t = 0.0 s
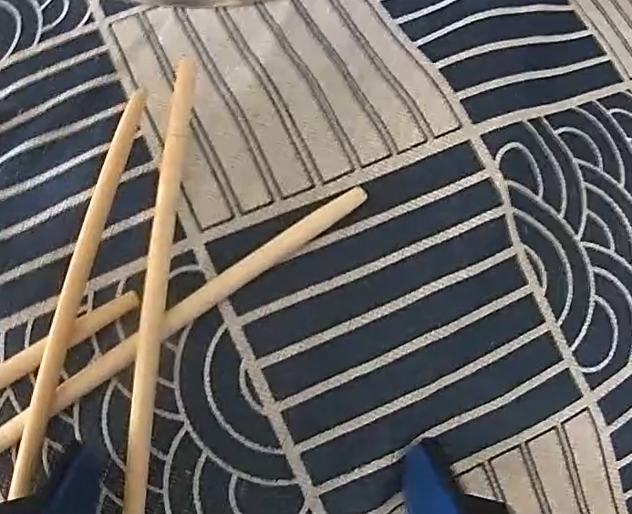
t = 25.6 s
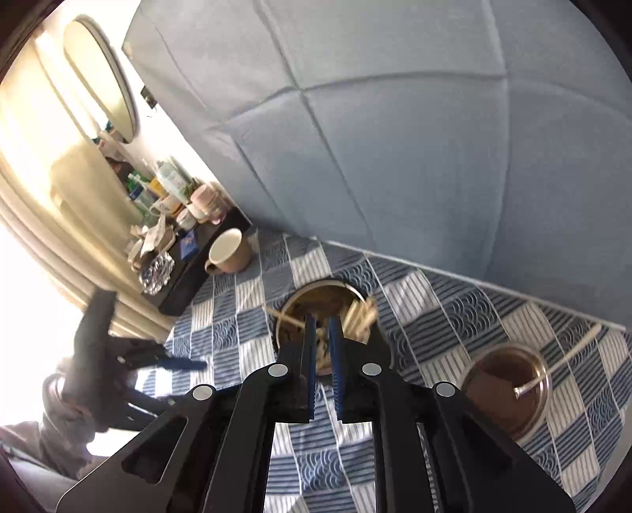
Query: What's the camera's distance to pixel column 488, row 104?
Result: Approximately 0.124 meters
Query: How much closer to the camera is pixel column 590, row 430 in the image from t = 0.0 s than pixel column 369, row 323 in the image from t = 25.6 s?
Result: 0.076 meters
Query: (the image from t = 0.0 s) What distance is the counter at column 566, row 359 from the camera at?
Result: Approximately 0.130 meters
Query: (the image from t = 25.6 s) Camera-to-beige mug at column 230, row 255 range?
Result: Approximately 0.522 meters
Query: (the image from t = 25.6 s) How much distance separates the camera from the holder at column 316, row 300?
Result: Approximately 0.265 meters
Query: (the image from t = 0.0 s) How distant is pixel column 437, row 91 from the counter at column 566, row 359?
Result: Approximately 0.077 meters
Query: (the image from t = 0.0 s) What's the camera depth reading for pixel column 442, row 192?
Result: Approximately 0.137 meters
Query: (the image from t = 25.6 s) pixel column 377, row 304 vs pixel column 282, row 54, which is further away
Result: Pixel column 377, row 304
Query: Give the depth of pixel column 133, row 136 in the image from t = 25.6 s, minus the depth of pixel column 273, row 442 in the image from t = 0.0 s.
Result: 0.443 meters
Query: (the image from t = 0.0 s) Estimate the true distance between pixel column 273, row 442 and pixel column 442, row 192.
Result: Approximately 0.072 meters
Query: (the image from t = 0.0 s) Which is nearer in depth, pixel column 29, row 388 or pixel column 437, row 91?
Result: Pixel column 29, row 388
